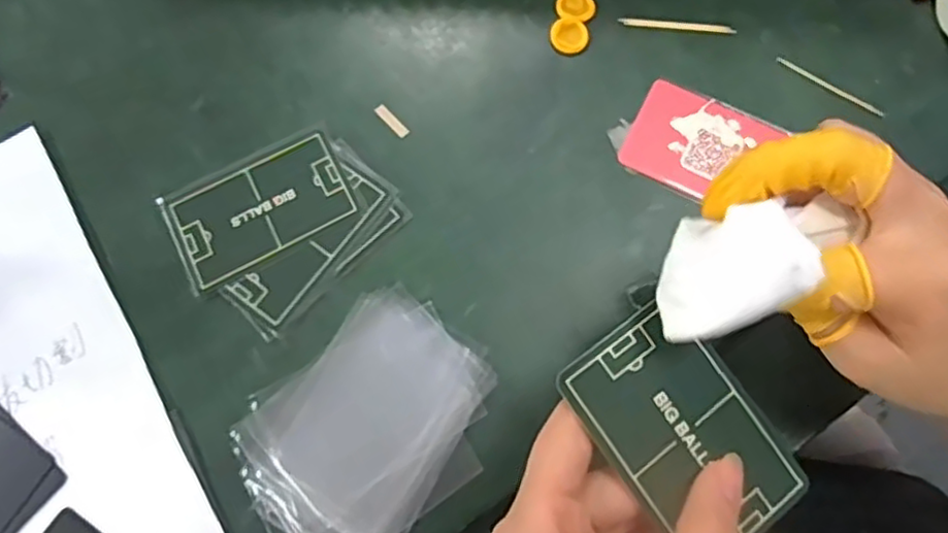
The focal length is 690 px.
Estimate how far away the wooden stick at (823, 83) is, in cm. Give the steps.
Opposite edges: (776, 58), (884, 117)
Actual size: about 6.7 cm
Size in pixels = sqrt((884 - 776)^2 + (117 - 58)^2) = 123 px
Distance = focal length * actual size / size in pixels = 690 * 6.7 / 123 = 37.6 cm
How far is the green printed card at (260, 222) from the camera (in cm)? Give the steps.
Opposite edges: (180, 248), (342, 173)
Actual size: about 8.8 cm
Size in pixels = sqrt((342 - 180)^2 + (248 - 173)^2) = 179 px
Distance = focal length * actual size / size in pixels = 690 * 8.8 / 179 = 33.9 cm
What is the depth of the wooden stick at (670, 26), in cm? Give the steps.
Opposite edges: (618, 21), (736, 31)
Actual size: about 6.5 cm
Size in pixels = sqrt((736 - 618)^2 + (31 - 21)^2) = 118 px
Distance = focal length * actual size / size in pixels = 690 * 6.5 / 118 = 38.0 cm
